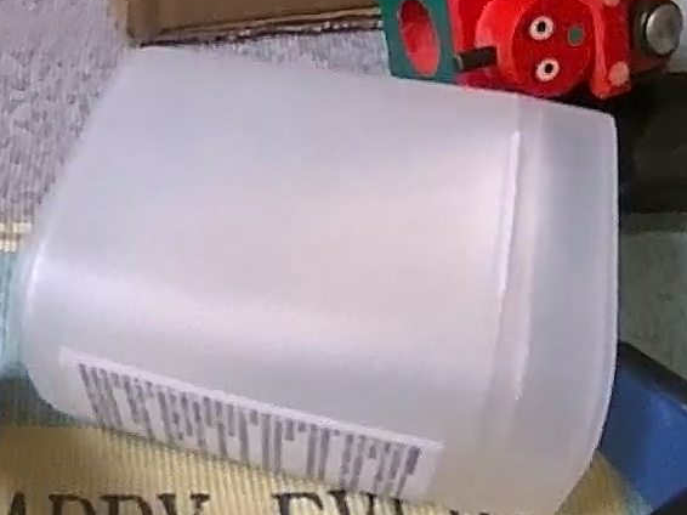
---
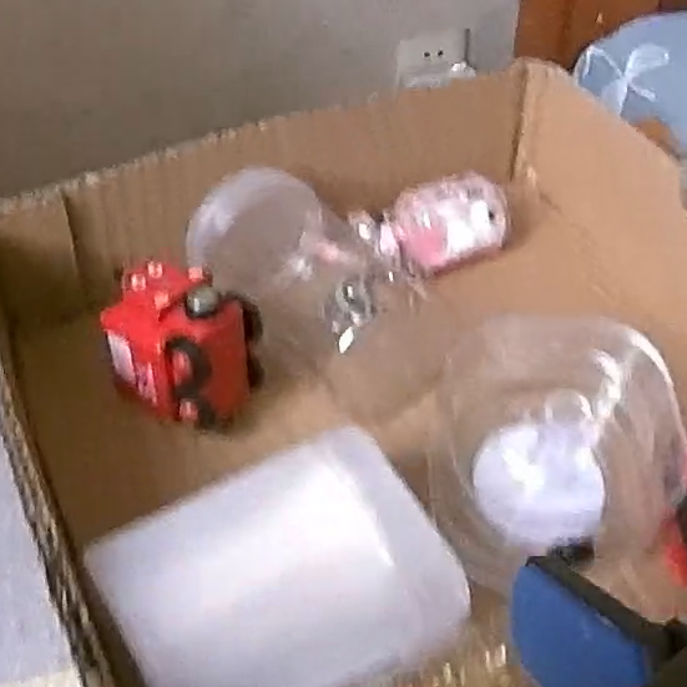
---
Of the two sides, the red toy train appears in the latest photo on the left.
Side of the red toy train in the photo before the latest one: right.
